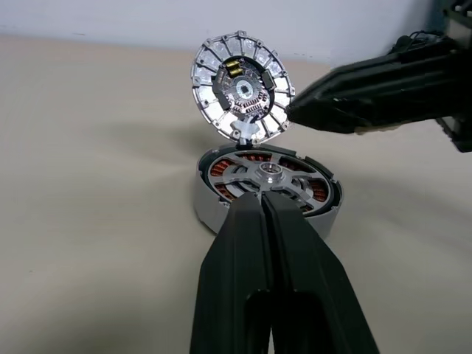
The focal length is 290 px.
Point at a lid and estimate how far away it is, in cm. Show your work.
Position in the image: (243, 90)
Endpoints: (219, 36), (264, 141)
Size in the image = √((264 - 219)² + (141 - 36)²) = 114 px
Physical size ≈ 8.6 cm
Distance from the camera = focal length · physical size / size in the image = 290 · 8.6 / 114 = 21.9 cm
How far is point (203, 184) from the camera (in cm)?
16.6
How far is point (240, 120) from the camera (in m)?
0.219
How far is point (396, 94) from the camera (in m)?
0.124
